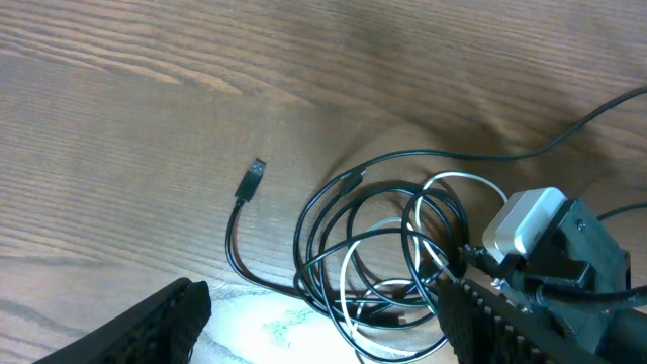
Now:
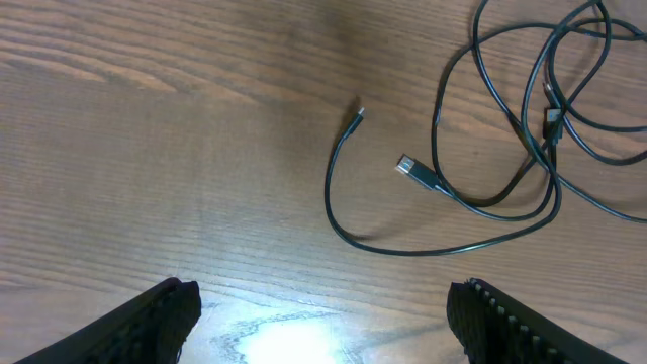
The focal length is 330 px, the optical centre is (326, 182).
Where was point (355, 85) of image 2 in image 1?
[406, 91]
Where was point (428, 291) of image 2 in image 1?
hidden
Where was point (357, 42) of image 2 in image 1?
[409, 52]
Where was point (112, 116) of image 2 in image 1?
[185, 115]
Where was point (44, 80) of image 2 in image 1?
[131, 82]
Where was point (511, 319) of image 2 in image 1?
on the gripper
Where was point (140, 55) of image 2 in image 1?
[211, 61]
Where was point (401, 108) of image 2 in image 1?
[451, 114]
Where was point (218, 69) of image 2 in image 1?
[280, 74]
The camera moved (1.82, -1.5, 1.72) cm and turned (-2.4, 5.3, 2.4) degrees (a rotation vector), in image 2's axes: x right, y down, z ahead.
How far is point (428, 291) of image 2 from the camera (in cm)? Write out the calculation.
Match in image 1: hidden, so can't triangulate
Depth by eye ≈ 30.8 cm
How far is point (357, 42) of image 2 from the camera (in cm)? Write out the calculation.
Match in image 1: (409, 52)
Lens distortion: small
Corrected for the turn = (409, 52) rotated by (2.4, -5.3, -2.4) degrees = (373, 36)
Disparity in x = 373 - 357 = 16 px
Pixels from centre = 373 - 326 = 47 px
Depth = (focal length * move right - pixels from centre * move ahead) / disparity = (330 * 1.82 - 47 * 1.72) / 16 = (600.6 - 80.84) / 16 = 519.76 / 16 = 32.5 cm
